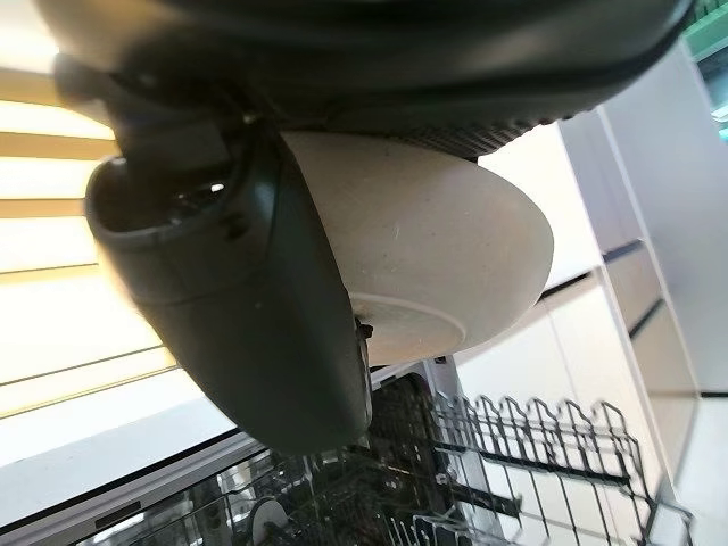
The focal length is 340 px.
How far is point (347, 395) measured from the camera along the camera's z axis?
0.062 metres

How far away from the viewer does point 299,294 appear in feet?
0.159

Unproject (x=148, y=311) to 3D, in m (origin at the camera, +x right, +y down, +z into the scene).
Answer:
(-0.030, 0.004, 0.047)

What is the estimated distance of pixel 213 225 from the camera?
0.136 ft

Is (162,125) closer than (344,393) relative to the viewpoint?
Yes

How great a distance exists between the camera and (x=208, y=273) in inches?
1.76

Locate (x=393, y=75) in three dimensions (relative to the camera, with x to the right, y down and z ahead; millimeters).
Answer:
(4, -27, 44)

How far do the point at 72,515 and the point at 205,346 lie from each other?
340mm

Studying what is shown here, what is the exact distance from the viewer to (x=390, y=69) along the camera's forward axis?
0.043 metres

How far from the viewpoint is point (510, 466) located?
52.2cm

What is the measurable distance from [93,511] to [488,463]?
508 mm

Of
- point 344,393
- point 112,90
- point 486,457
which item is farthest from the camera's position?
point 486,457

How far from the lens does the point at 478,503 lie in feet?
1.817

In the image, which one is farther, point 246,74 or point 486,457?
point 486,457

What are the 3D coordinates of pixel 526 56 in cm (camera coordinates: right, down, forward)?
(2.0, -2.8, 4.3)

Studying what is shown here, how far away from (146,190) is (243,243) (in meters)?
0.014

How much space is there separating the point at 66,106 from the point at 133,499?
0.356 meters

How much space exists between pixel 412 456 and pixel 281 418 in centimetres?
56.1

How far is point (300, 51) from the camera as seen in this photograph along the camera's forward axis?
0.039m

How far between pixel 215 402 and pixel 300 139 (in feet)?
0.160

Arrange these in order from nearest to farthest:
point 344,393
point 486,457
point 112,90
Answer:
point 112,90, point 344,393, point 486,457

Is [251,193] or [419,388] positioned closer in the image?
[251,193]

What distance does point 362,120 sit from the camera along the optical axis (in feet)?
0.168
